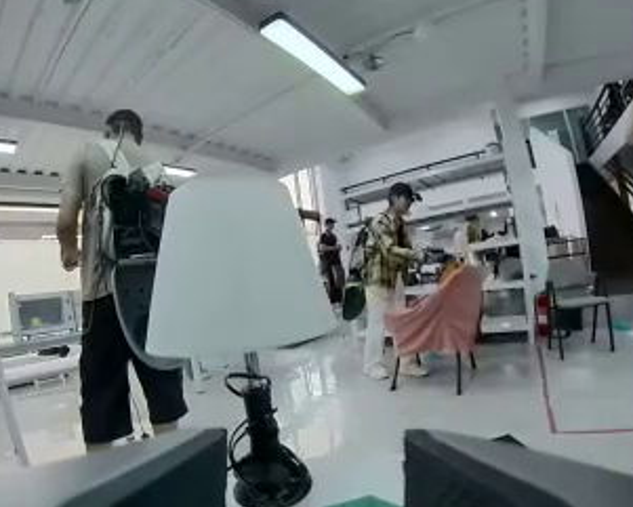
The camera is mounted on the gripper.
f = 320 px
| the spot at 272,484 observed depth | 0.28 meters |
| the spot at 411,375 camera range | 2.49 meters |
| distance from camera to the spot at 543,316 | 2.86 meters |
| the spot at 209,87 camera depth | 2.90 meters |
| far object the spot at 520,274 vs the spot at 337,9 | the spot at 520,274 |
